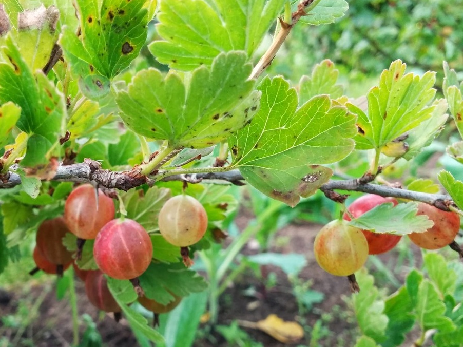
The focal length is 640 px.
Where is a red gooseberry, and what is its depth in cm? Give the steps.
Position in the image: (122, 249)
Endpoints: (118, 218), (128, 278)
Apparent size = sqrt((128 - 118)**2 + (278 - 218)**2) = 61 px
Physical size ~ 1.9 cm
Distance = focal length * physical size / apparent size = 640 * 1.9 / 61 = 19.9 cm
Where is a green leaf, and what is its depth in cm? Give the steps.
Position in the image: (191, 102)
Endpoints: (119, 115), (258, 92)
Apparent size = sqrt((258 - 119)**2 + (115 - 92)**2) = 141 px
Physical size ~ 3.5 cm
Distance = focal length * physical size / apparent size = 640 * 3.5 / 141 = 15.9 cm
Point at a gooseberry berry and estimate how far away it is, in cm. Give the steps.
Position in the image: (371, 236)
Endpoints: (362, 195), (386, 251)
Apparent size = sqrt((386 - 362)**2 + (251 - 195)**2) = 61 px
Physical size ~ 2.0 cm
Distance = focal length * physical size / apparent size = 640 * 2.0 / 61 = 21.0 cm
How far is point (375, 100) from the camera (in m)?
0.188
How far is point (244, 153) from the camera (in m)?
0.180
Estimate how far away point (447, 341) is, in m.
0.265
